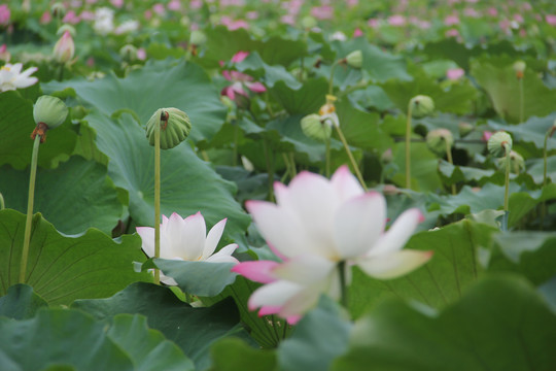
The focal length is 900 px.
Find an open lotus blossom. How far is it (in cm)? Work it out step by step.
Position in the image: (324, 242)
Edge pixels: (234, 271), (417, 209)
Size in the image = √((417 − 234)² + (271 − 209)²) = 193 px
Actual size ≈ 21.8 cm
Depth = focal length × actual size / size in the image = 900 × 21.8 / 193 = 101.7 cm
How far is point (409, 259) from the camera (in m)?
1.013
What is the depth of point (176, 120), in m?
1.406
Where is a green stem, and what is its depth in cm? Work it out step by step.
Position in the image: (157, 199)
Edge pixels: (157, 283), (159, 121)
Size in the image = √((159 − 157)² + (283 − 121)²) = 162 px
Actual size ≈ 24.8 cm
Depth = focal length × actual size / size in the image = 900 × 24.8 / 162 = 137.8 cm
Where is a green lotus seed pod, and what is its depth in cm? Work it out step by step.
Position in the image: (169, 127)
Edge pixels: (146, 133), (190, 122)
Size in the image = √((190 − 146)² + (133 − 122)²) = 45 px
Actual size ≈ 7.2 cm
Depth = focal length × actual size / size in the image = 900 × 7.2 / 45 = 144.0 cm
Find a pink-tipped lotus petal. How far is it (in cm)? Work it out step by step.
Position in the image: (393, 263)
Edge pixels: (360, 268), (431, 256)
Size in the image = √((431 − 360)² + (268 − 256)²) = 72 px
Actual size ≈ 8.2 cm
Depth = focal length × actual size / size in the image = 900 × 8.2 / 72 = 102.5 cm
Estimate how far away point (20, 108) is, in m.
1.745
